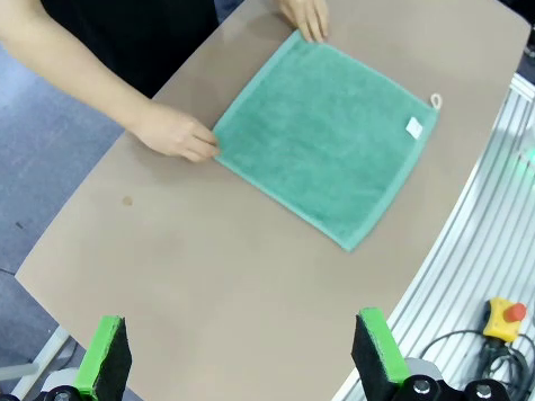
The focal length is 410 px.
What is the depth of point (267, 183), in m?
0.721
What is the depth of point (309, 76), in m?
0.768
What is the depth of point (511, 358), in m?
0.707
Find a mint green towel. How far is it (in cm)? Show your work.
Position in the image: (315, 134)
Edge pixels: (250, 82), (400, 186)
Apparent size = sqrt((400 - 250)^2 + (186 - 82)^2) = 183 px
True size: about 34.5 cm
Distance = focal length * true size / apparent size = 410 * 34.5 / 183 = 77.3 cm
